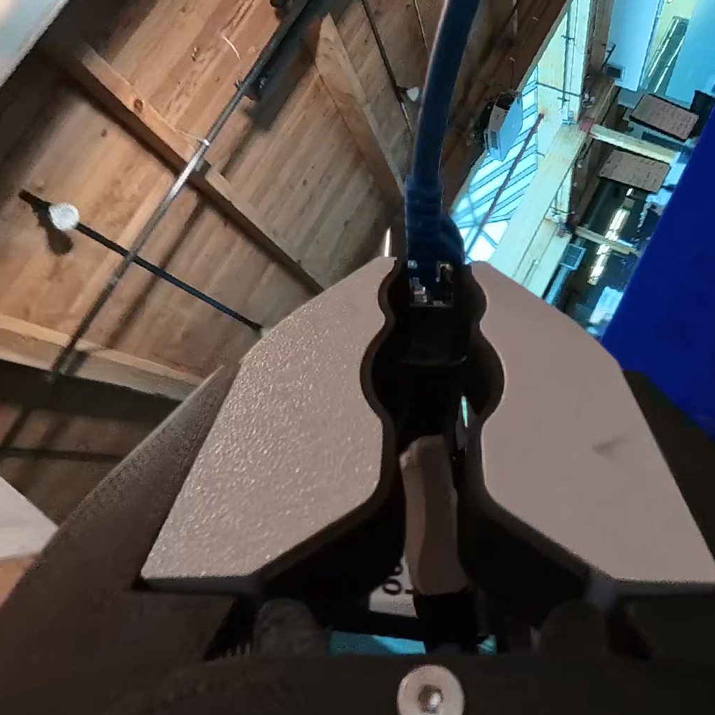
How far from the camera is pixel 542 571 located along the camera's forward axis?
2.66 inches

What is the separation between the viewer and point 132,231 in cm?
346.8

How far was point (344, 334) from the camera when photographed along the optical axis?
103mm

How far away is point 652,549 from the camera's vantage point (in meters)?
0.065

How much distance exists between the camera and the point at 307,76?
13.123 feet

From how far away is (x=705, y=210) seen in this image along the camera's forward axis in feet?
1.098

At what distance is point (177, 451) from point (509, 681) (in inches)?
2.06

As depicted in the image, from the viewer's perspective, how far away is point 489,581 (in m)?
0.077

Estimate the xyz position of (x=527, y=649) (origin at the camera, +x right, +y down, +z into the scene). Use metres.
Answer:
(0.052, 0.085, 0.170)

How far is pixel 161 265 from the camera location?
3.801 metres

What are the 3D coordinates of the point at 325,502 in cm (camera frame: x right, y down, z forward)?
(-0.3, 1.8, 7.5)

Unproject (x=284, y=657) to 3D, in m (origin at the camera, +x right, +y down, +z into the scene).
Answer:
(-0.006, 0.028, 0.058)

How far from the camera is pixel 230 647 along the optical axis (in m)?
0.066
